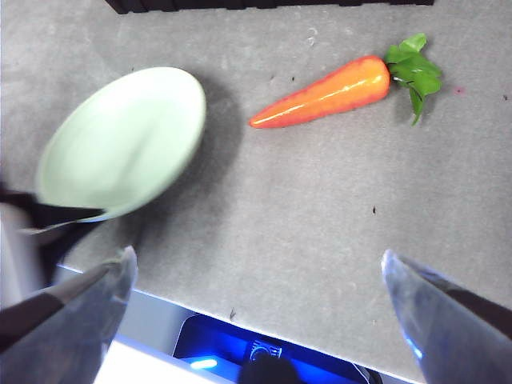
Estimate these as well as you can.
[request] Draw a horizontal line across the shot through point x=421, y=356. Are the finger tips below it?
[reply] no
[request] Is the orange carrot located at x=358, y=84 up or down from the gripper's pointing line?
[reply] up
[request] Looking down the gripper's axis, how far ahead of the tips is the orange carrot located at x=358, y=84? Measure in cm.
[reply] around 22.1cm
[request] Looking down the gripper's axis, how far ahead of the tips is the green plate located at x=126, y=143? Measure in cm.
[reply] around 28.5cm
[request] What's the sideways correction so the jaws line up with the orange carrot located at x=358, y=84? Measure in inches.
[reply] right by 3.4in
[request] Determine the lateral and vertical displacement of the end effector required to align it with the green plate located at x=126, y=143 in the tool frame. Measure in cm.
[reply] left by 15.2cm, down by 2.5cm
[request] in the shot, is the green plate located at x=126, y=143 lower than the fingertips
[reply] no
